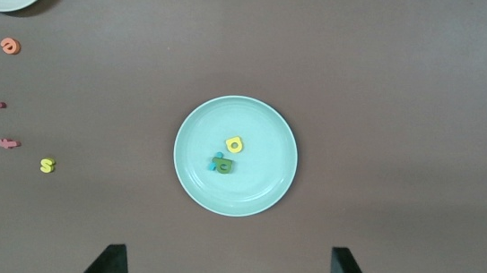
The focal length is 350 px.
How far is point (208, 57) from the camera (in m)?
0.56
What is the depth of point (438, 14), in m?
0.53
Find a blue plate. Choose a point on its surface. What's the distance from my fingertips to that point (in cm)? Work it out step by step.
Where the fingertips would meet: at (232, 254), depth ≈ 16.4 cm
Blue plate: at (262, 174), depth ≈ 57.8 cm
Ahead = object depth - fingertip depth = 57.8 - 16.4 = 41.4 cm
Right of the fingertips ≈ 2.3 cm
Down from the fingertips ≈ 1.6 cm
Total distance = √(ahead² + right² + down²) = √(41.4² + 2.3² + 1.6²) = 41.5 cm
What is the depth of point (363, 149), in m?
0.56
